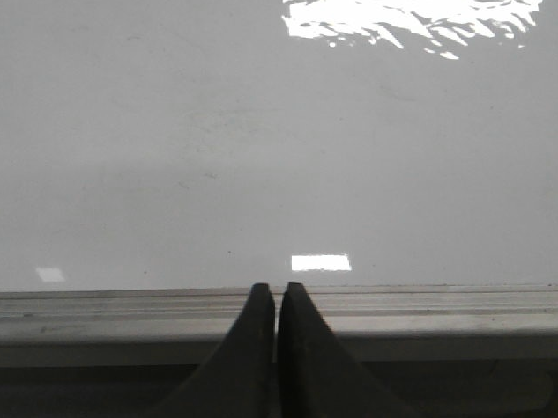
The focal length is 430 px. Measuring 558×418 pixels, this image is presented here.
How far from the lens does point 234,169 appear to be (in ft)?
0.64

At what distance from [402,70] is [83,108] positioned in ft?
0.47

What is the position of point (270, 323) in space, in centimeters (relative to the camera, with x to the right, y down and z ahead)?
(-0.2, 2.4, 9.2)

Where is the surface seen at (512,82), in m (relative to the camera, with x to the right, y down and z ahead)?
(0.104, -0.057, 0.194)

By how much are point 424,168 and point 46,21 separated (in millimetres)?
182

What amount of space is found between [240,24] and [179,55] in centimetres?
3.1

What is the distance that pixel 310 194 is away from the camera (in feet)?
0.63

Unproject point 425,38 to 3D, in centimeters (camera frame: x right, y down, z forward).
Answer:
(6.6, -7.7, 19.5)

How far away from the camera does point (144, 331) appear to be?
17.7 centimetres

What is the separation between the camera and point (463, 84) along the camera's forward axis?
194 mm

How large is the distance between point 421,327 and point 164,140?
0.14m

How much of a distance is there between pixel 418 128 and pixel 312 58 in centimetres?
5.7

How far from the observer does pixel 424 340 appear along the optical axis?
0.18m

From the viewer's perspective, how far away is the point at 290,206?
0.19 metres

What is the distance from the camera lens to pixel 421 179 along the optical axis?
193 millimetres

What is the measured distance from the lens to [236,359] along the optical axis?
0.08 meters

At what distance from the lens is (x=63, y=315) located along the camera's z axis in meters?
0.18

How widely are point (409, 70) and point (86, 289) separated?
172 mm
